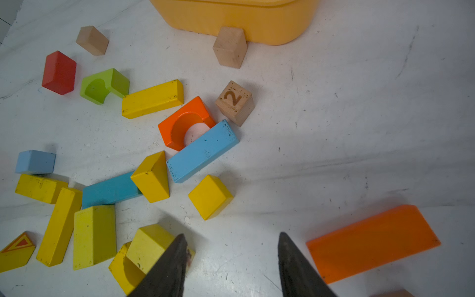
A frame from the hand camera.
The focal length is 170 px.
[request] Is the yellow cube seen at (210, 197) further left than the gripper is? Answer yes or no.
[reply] Yes.
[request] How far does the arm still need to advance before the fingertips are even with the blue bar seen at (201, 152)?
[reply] Approx. 10.6 cm.
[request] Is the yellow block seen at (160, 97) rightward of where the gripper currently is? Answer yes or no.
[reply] No.
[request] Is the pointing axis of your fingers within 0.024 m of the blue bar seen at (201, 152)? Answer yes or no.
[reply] No.
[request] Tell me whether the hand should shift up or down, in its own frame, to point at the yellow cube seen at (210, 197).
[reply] Down.
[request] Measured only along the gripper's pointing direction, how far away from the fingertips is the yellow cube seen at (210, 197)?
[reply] Approx. 6.2 cm.
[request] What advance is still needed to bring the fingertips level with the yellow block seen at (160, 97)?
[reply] Approx. 16.6 cm.
